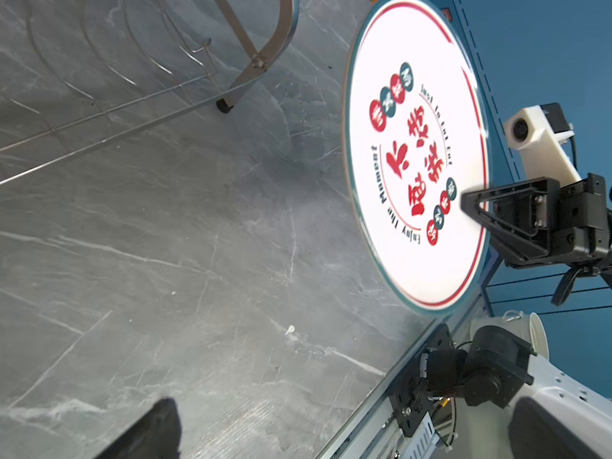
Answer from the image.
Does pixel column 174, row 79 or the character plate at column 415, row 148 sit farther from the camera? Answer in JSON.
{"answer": "pixel column 174, row 79"}

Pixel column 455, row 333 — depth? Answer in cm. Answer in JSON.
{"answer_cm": 60.6}

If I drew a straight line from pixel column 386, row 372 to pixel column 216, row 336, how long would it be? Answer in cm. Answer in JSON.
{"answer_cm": 25.6}

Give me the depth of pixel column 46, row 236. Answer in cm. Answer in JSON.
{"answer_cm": 25.9}

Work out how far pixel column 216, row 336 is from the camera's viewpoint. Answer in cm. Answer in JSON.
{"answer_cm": 31.8}

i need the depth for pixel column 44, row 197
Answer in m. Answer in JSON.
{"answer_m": 0.264}

